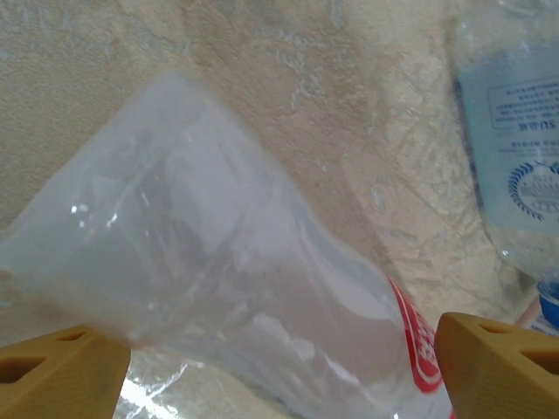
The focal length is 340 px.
After applying np.flipud to the image, which would appear lower, the red-banded bottle at <263, 289> or the blue-labelled bottle at <515, 131>?
(A) the blue-labelled bottle
(B) the red-banded bottle
A
Which direction, right or left as seen in the image, should the blue-labelled bottle at <515, 131> be nudged to get it farther from the red-banded bottle at <263, 289>?
(A) left
(B) right
B
If this photo were rotated a full 360 degrees, would the blue-labelled bottle at <515, 131> end up to the left or right of the red-banded bottle at <263, 289>?
(A) right
(B) left
A
If a waterline drawn on the image rose steadily from its bottom edge, which of the blue-labelled bottle at <515, 131> or the red-banded bottle at <263, 289> would it reach last?
(A) the red-banded bottle
(B) the blue-labelled bottle
B
